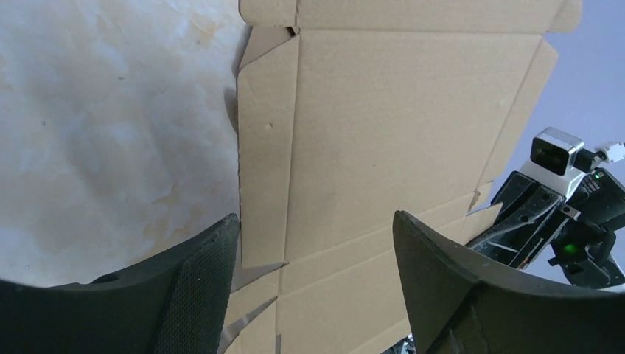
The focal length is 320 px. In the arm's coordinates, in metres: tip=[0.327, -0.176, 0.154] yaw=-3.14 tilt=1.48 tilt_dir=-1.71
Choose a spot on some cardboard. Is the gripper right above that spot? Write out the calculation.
Cardboard: at (389, 91)
Spot straight below the gripper: (262, 232)
Error right in the picture ≈ 0.007 m
Error up in the picture ≈ 0.065 m
Picture right, in the arm's axes = (cos(yaw), sin(yaw)) = (cos(-3.14), sin(-3.14)) = (-1.000, -0.002)
Picture up, in the arm's axes = (-sin(yaw), cos(yaw)) = (0.002, -1.000)
Move = error right × picture right + error up × picture up = 0.007 × (-1.000, -0.002) + 0.065 × (0.002, -1.000) = (-0.007, -0.065) m
New position = tip + move = (0.327, -0.176) + (-0.007, -0.065) = (0.320, -0.241) m
Distance to move = √((-0.007)² + (-0.065)²) = 0.065 m
Lined up (within 0.02 m)? 0.065 ≥ 0.02, so no
